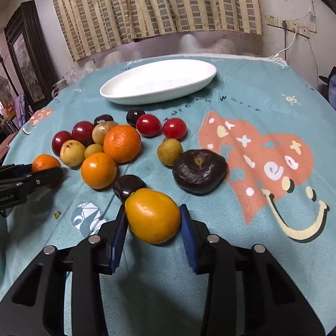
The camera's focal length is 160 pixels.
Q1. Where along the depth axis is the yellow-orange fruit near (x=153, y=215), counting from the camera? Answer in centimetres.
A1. 9.8 cm

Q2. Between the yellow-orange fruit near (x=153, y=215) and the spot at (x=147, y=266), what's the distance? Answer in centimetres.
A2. 4.4 cm

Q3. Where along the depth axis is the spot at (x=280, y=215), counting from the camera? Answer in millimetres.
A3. 104 mm

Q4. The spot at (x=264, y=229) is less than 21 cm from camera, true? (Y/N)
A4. Y

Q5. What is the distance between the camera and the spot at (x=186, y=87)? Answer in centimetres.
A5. 22.6 cm

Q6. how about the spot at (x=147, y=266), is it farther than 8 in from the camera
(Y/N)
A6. N

